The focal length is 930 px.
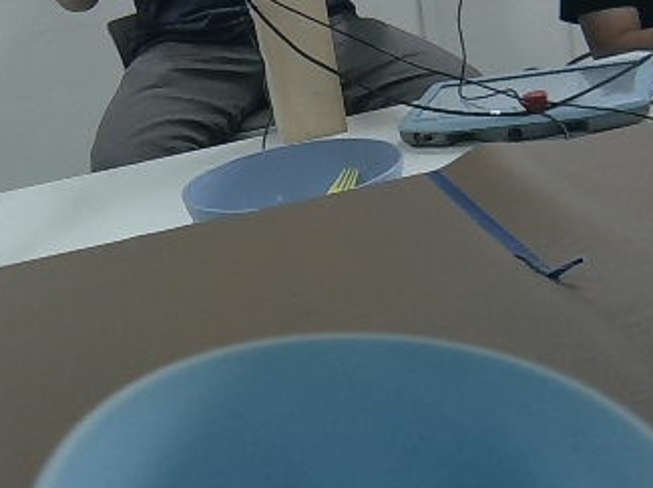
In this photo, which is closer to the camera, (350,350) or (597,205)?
(350,350)

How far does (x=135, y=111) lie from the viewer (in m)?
1.439

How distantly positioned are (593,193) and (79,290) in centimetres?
37.1

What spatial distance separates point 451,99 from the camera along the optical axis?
1199mm

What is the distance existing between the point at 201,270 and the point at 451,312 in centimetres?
17.9

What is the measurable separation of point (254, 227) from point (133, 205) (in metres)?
0.479

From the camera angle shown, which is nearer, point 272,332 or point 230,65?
point 272,332

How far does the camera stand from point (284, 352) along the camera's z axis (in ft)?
0.548

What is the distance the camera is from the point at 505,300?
0.531 meters

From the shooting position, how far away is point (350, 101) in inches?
61.03

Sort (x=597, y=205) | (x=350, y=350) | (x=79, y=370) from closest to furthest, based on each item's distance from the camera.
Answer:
(x=350, y=350), (x=79, y=370), (x=597, y=205)

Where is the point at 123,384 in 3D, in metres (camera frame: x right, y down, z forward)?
(-0.104, 0.072, 0.474)

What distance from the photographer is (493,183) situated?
0.734 meters

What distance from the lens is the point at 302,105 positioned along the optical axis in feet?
4.196

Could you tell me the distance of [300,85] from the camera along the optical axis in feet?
4.169

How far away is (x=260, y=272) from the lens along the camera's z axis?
603 millimetres

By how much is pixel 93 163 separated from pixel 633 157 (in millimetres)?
874

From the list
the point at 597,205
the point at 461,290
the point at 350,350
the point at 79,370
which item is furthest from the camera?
the point at 597,205

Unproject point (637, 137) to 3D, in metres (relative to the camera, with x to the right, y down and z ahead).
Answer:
(0.266, -0.091, 0.817)

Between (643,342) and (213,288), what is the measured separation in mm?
255

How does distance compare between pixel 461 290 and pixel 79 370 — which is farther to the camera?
pixel 461 290

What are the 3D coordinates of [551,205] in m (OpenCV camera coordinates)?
(0.159, -0.027, 0.673)

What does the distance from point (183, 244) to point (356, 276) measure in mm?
150
